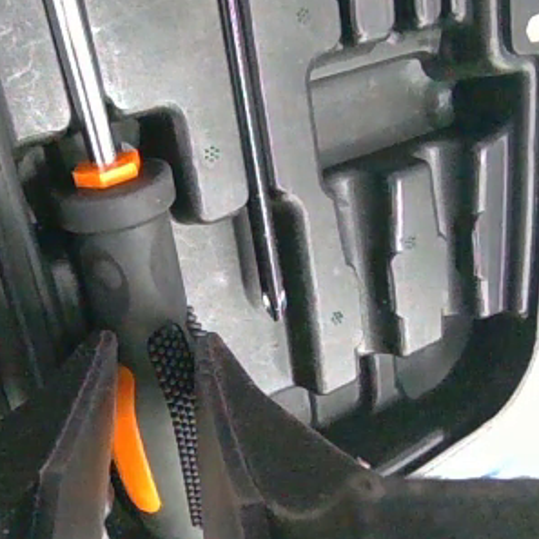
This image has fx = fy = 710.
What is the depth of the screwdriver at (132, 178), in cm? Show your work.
Actual span ≈ 1.9 cm
Opposite edges: (72, 188), (171, 173)
Span in the image = √((171 - 72)² + (188 - 173)²) = 100 px
Distance = focal length · actual span / span in the image = 710 · 1.9 / 100 = 13.5 cm
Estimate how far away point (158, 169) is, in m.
0.139
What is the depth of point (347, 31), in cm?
16.0
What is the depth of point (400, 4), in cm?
16.7
